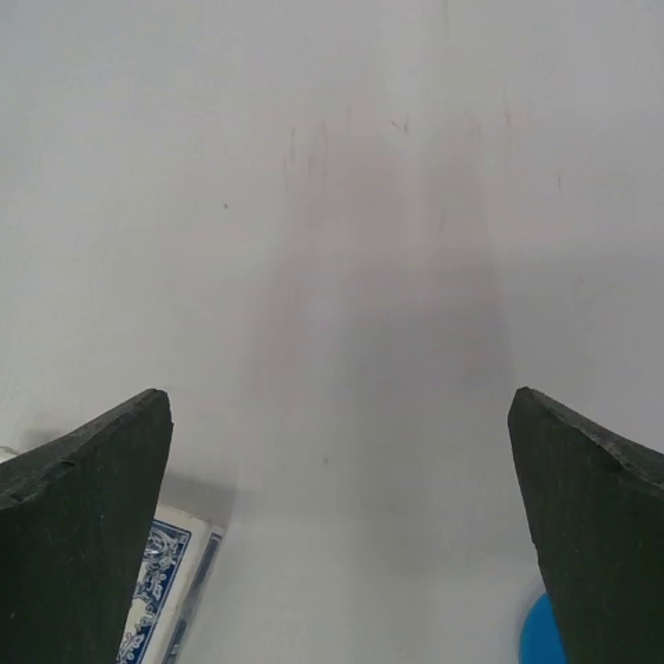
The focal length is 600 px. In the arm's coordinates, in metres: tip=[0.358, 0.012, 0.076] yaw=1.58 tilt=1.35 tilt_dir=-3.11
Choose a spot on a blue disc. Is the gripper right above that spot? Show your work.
Blue disc: pixel (534, 635)
Where the gripper would land: (367, 472)
Offset right in the picture: about 0.053 m
Offset up in the picture: about -0.054 m
Picture right, in the arm's axes = (cos(yaw), sin(yaw)) = (cos(1.58), sin(1.58)) = (-0.009, 1.000)
Picture up, in the arm's axes = (-sin(yaw), cos(yaw)) = (-1.000, -0.009)
Move = offset right * picture right + offset up * picture up = 0.053 * (-0.009, 1.000) + (-0.054) * (-1.000, -0.009) = (0.054, 0.053) m
New position = tip + move = (0.358, 0.012) + (0.054, 0.053) = (0.412, 0.065) m
Distance to move = sqrt(0.054^2 + 0.053^2) = 0.076 m
Lined up (within 0.02 m)? 0.076 >= 0.02, so no
